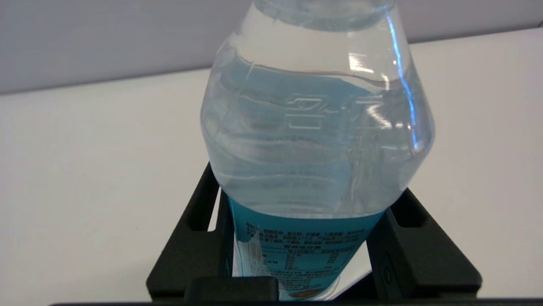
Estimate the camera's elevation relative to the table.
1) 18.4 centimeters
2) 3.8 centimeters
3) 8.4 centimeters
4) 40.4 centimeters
1
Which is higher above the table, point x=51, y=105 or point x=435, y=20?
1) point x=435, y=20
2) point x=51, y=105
1
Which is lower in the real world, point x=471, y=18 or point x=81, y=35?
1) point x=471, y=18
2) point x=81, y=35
1
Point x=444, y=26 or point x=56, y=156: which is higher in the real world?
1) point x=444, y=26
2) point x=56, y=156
1
